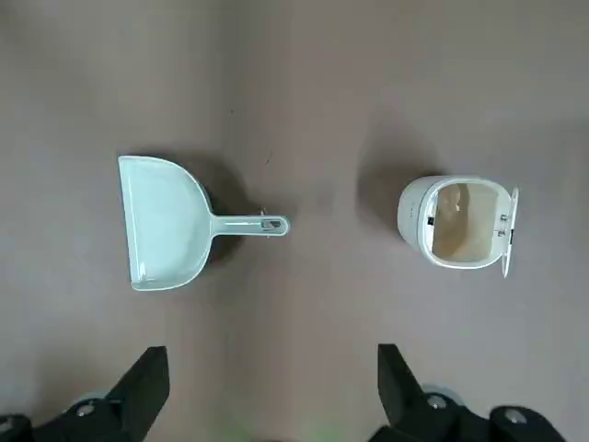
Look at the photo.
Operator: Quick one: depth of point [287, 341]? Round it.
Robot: 66 cm
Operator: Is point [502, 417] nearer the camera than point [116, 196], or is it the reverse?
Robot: point [502, 417]
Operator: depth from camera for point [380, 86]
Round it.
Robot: 59 cm
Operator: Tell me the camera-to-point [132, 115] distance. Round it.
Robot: 60 cm
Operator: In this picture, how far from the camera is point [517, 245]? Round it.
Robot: 63 cm
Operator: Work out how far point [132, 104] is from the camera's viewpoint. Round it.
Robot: 59 cm
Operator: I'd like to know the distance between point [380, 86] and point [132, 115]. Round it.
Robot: 42 cm
